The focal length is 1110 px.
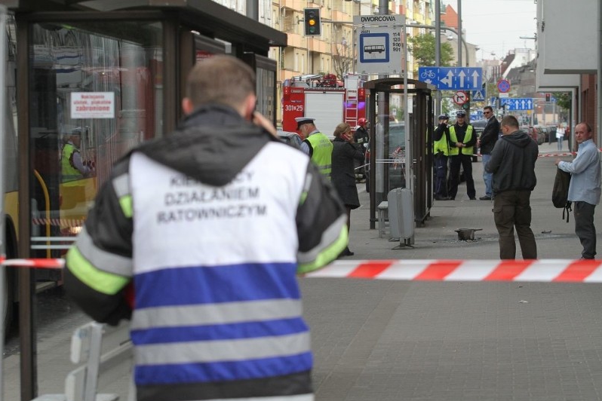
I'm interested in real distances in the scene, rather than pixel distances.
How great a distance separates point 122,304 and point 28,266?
2081 mm

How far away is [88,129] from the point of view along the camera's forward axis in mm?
6878

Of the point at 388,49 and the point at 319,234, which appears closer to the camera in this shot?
the point at 319,234

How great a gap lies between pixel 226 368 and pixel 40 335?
627 cm

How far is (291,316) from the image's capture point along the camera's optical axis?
3146 millimetres

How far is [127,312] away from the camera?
11.5ft

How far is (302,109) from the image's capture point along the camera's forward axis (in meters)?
44.8

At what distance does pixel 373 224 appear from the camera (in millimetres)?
18024

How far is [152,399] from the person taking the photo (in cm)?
317

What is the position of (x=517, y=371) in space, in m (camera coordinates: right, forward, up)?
(1.42, 7.30, -1.12)

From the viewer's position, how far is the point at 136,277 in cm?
317

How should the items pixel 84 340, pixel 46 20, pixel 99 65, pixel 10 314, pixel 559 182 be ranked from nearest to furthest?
pixel 84 340 → pixel 46 20 → pixel 99 65 → pixel 10 314 → pixel 559 182

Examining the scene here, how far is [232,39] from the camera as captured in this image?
6.74m

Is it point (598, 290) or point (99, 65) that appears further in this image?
point (598, 290)

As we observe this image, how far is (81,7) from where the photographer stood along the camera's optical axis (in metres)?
6.16

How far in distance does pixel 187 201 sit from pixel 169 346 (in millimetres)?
412

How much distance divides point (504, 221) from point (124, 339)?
7647 mm

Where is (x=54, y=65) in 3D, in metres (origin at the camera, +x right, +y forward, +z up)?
(-1.41, 6.34, 0.77)

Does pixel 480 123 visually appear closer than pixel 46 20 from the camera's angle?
No

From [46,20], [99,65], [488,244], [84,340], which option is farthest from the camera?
[488,244]

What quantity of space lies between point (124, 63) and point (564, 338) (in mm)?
3984

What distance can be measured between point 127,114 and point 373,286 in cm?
532

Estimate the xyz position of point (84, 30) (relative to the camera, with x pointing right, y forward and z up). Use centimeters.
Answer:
(-122, 624, 96)
